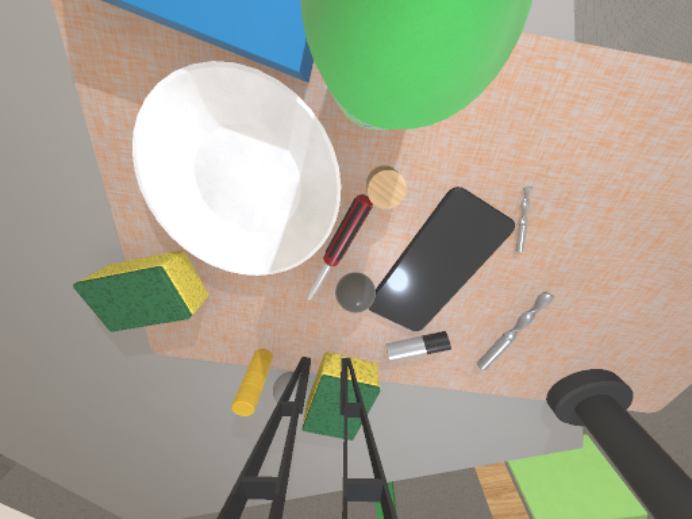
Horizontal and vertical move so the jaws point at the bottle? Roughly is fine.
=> Right 3 cm, up 13 cm
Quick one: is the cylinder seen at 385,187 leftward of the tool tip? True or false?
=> False
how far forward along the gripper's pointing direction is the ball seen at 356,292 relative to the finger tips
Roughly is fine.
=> 9 cm
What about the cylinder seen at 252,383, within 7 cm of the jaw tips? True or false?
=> False
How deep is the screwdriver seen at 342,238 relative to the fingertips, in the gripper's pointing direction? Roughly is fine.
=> 11 cm
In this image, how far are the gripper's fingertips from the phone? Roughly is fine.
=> 16 cm
